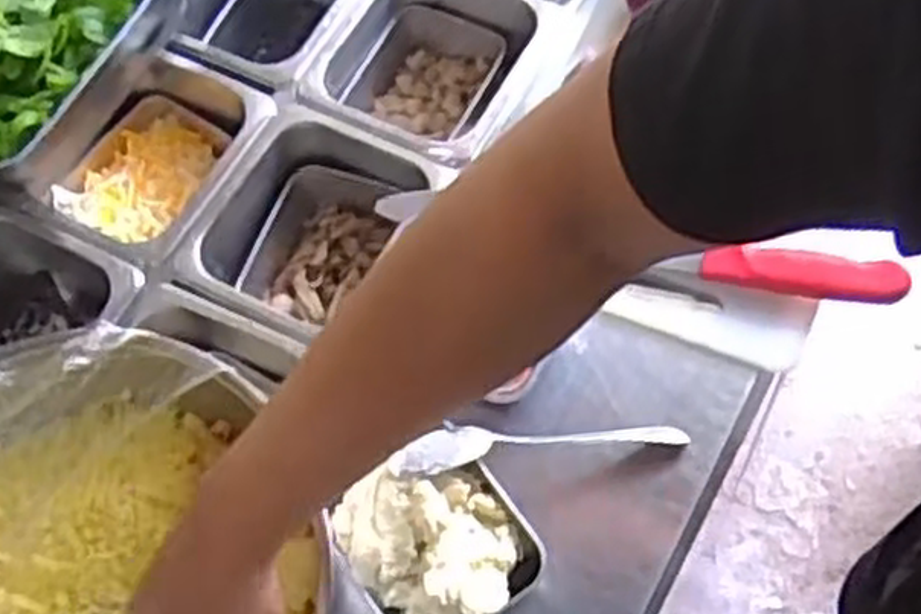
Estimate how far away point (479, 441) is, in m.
0.689
